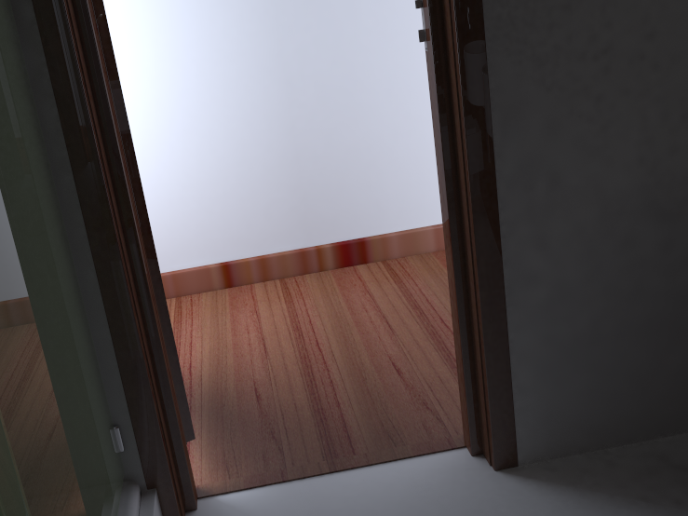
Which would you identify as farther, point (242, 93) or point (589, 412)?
point (242, 93)

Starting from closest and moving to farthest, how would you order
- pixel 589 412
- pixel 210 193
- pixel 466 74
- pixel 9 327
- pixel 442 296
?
pixel 9 327 → pixel 466 74 → pixel 589 412 → pixel 442 296 → pixel 210 193

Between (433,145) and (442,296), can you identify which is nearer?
(442,296)

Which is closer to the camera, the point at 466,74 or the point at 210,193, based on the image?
the point at 466,74

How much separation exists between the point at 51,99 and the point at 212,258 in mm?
1825

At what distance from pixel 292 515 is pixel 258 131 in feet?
5.66

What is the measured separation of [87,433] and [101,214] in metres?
0.44

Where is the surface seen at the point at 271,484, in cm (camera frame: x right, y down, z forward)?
(-18, 56, 206)

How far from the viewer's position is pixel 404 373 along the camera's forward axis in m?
2.52

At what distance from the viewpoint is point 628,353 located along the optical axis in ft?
6.45

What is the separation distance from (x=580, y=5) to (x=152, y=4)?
185 centimetres

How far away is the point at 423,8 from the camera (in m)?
1.76

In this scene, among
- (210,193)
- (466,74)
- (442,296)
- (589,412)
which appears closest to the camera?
(466,74)

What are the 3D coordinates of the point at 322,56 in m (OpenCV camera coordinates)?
(-0.08, -0.78, 3.20)

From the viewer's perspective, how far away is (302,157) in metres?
3.31

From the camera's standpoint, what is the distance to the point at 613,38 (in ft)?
5.66

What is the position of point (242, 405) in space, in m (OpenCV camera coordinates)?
(-0.30, 0.44, 2.45)

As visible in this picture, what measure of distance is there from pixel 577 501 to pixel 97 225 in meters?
1.20

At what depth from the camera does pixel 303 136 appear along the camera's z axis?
3.28 meters

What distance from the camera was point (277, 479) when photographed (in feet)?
6.80

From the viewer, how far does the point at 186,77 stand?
314 cm

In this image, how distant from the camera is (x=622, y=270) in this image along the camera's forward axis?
74.6 inches

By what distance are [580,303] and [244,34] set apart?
180 centimetres
